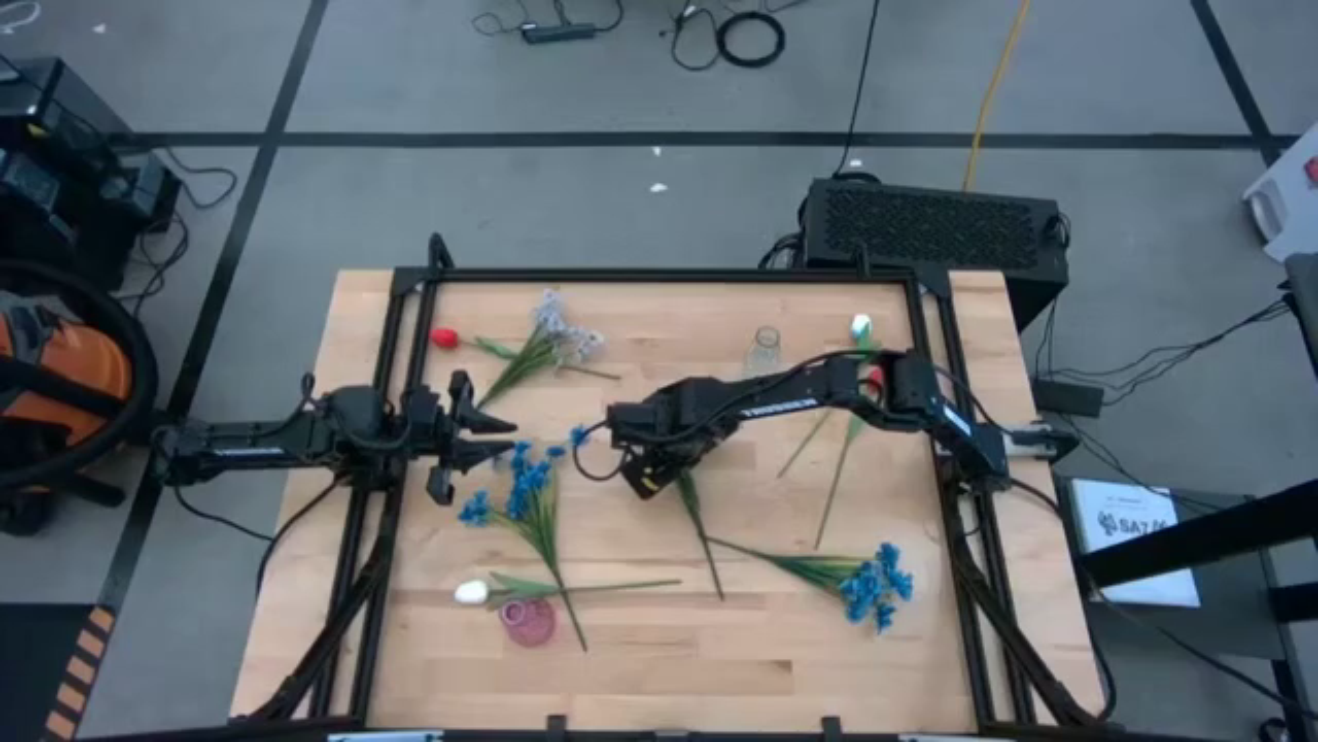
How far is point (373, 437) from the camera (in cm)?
82.6
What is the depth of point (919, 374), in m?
0.74
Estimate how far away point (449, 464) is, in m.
0.85
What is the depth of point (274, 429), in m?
0.87
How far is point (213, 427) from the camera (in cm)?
87.2
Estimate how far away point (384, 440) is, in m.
0.85
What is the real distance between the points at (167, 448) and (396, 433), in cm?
35.0
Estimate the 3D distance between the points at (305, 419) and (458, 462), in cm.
22.0
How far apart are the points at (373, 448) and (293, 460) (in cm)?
15.2
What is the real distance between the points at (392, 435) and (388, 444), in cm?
1.3
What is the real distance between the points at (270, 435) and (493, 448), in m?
0.30
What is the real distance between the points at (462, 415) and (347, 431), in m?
0.15
